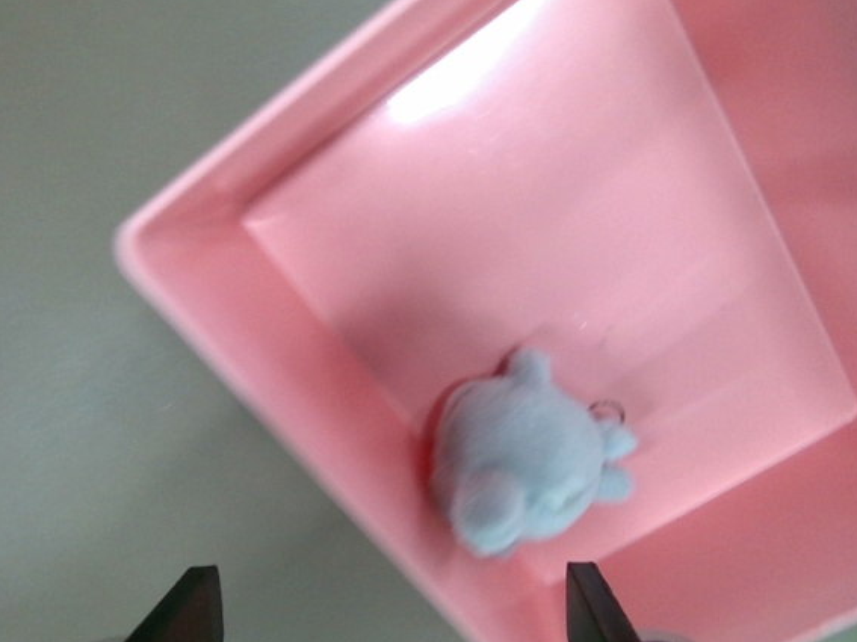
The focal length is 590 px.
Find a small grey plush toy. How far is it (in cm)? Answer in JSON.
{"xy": [525, 456], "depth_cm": 27.3}
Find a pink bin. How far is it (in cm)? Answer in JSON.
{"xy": [656, 191], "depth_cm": 28.6}
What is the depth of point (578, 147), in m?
0.277
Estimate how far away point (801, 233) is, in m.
0.273
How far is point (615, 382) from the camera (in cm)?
32.7
